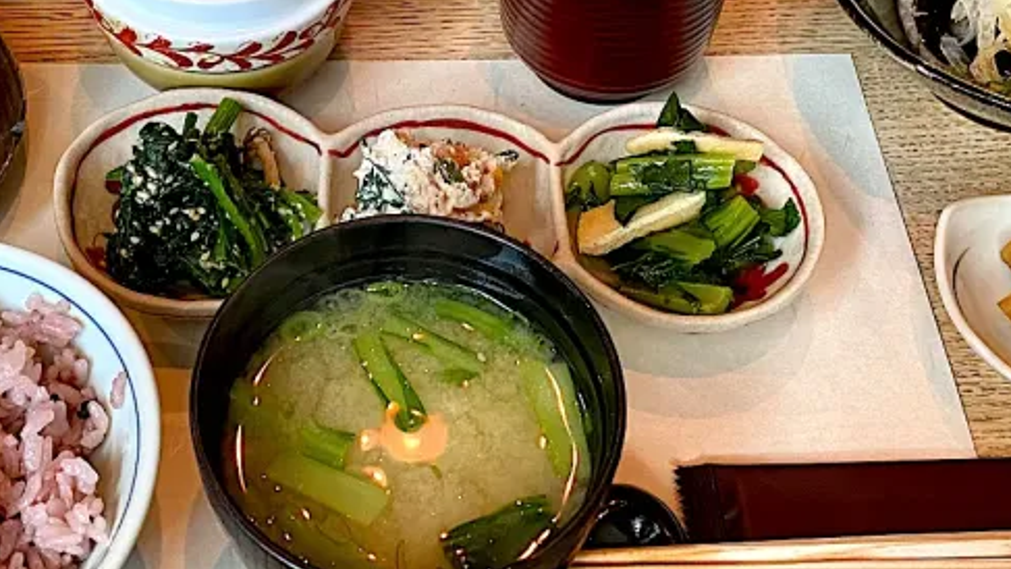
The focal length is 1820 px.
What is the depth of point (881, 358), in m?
0.482
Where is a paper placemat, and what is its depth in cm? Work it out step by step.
Pixel: (669, 378)
Endpoints: (162, 437), (910, 262)
Size in pixels = √((910 - 162)² + (437 - 262)²) = 768 px
Physical size ≈ 20.1 cm
Distance from the camera = focal length × physical size / size in pixels = 1820 × 20.1 / 768 = 47.6 cm
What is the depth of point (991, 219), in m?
0.503
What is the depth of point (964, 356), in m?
0.485
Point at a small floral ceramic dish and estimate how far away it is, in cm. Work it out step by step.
Pixel: (414, 183)
Endpoints: (59, 165), (818, 208)
Size in pixels = √((818 - 59)² + (208 - 165)²) = 760 px
Physical size ≈ 20.6 cm
Distance from the camera = focal length × physical size / size in pixels = 1820 × 20.6 / 760 = 49.3 cm
